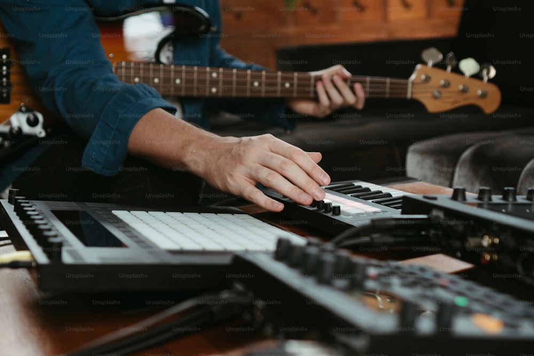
Q1. is the guitar neck more distant from the lens than the black piano key at (x=354, y=190)
(yes/no)
A1. yes

Q2. ok so point (x=24, y=103) and the shirt cuff, which one is further away from the camera in this shot
A2. Point (x=24, y=103), I'd say.

Q3. Identify the one closer to the camera: point (x=173, y=153) or point (x=178, y=283).
A3. It looks like point (x=178, y=283) is nearer.

Q4. Calculate the distance from the black piano key at (x=354, y=190) to the shirt cuff at (x=119, y=127).
A4. Roughly 0.36m in a straight line.

Q5. Could you estimate how far point (x=61, y=266) is from the camera?
A5. About 0.82m.

Q6. Taking depth into account, what's the distance between the guitar neck at (x=244, y=80) and point (x=61, y=266)?
A6. Estimated: 1.13m.

Q7. Say how far point (x=24, y=103) is from point (x=178, y=283).
A7. Roughly 0.89m in a straight line.

